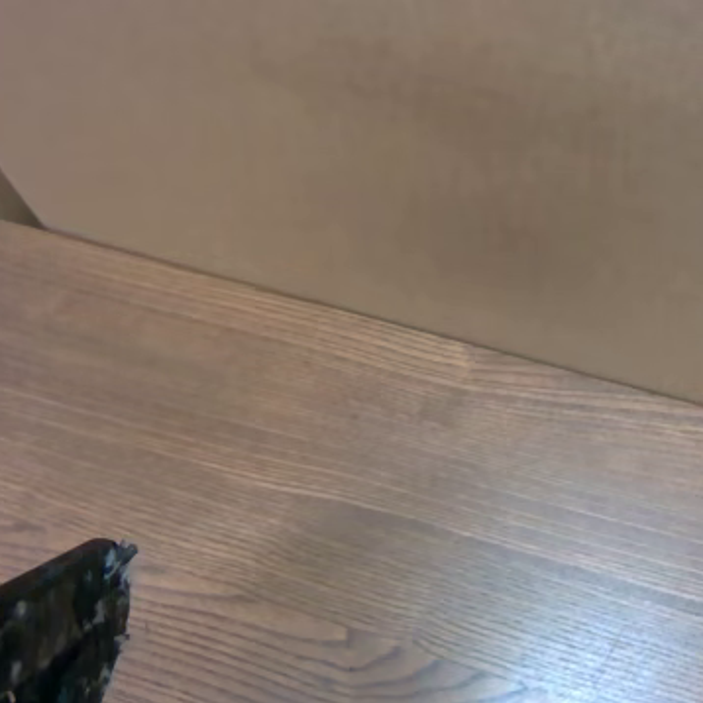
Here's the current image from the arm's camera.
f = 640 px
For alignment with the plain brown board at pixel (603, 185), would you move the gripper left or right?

right

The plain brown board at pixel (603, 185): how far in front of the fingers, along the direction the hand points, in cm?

32

